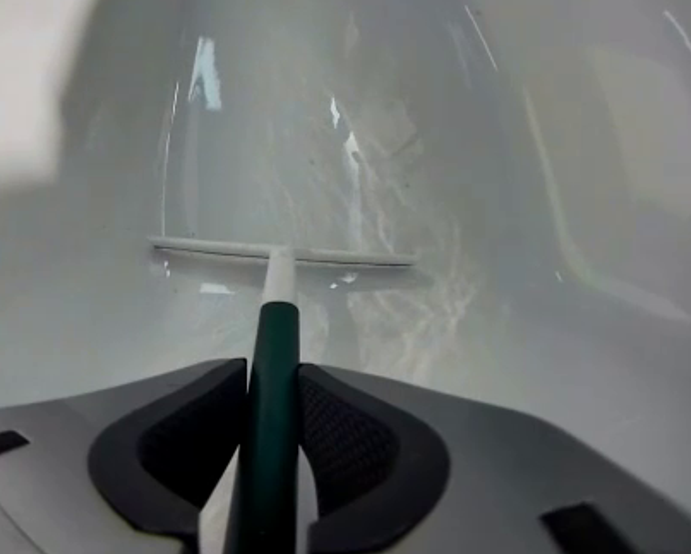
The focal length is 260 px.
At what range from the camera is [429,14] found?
0.951ft

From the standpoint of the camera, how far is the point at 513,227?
314 mm

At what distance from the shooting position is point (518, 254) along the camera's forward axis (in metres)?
0.32

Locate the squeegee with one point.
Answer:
(276, 258)

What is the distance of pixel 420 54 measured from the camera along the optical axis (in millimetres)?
292

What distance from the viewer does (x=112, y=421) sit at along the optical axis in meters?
0.05

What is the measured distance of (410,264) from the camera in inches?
11.33

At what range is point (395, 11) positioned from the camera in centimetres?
28.3
